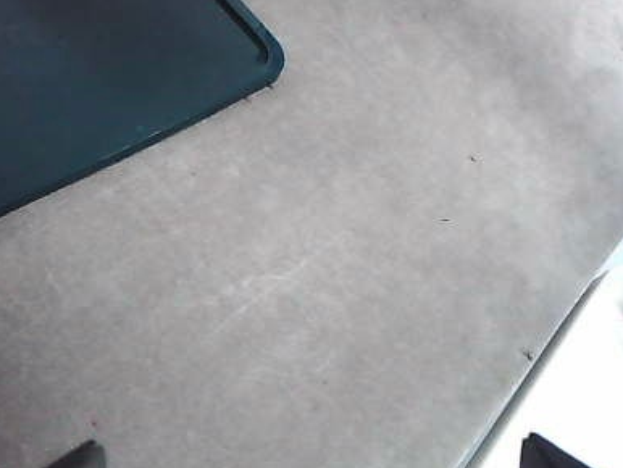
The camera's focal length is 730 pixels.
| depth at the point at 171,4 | 49.6 centimetres |
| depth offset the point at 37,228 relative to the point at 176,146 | -6.8 centimetres |
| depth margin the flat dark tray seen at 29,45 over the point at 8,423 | 11.0 centimetres |
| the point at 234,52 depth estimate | 49.9 centimetres |
